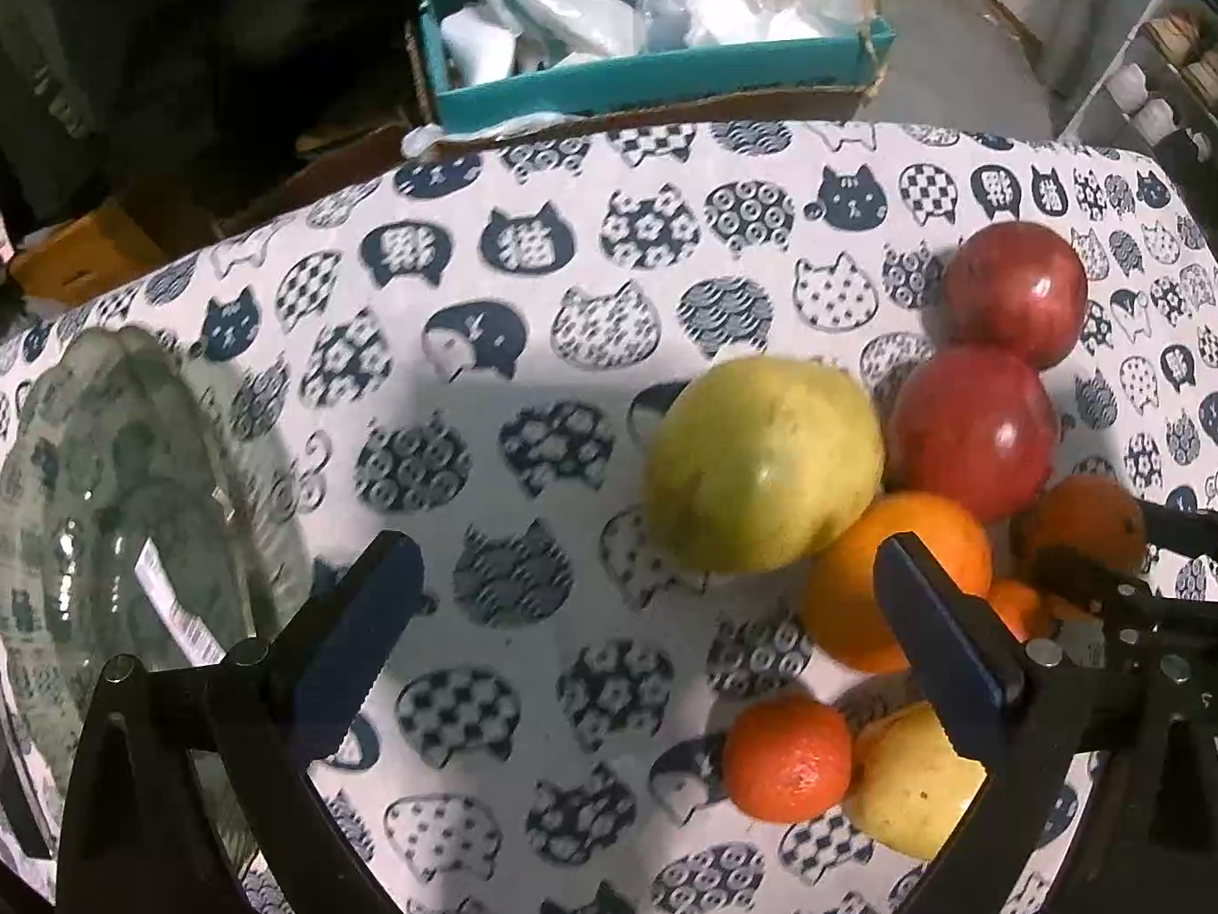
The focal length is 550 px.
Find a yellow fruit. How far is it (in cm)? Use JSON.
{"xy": [908, 795], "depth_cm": 11.4}
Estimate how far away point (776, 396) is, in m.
0.14
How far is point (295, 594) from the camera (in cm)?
15.3
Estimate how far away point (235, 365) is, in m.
0.20
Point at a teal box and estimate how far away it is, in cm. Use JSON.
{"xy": [834, 62], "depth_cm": 34.3}
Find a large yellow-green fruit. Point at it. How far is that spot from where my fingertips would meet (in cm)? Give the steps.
Where the fingertips would meet: at (643, 519), depth ≈ 13.1 cm
Large yellow-green fruit: at (765, 461), depth ≈ 13.6 cm
Forward = object depth − fingertip depth = 13.6 − 13.1 = 0.5 cm
Right of the fingertips ≈ 3.1 cm
Down from the fingertips ≈ -1.3 cm
Distance = √(forward² + right² + down²) = √(0.5² + 3.1² + (-1.3)²) = 3.4 cm
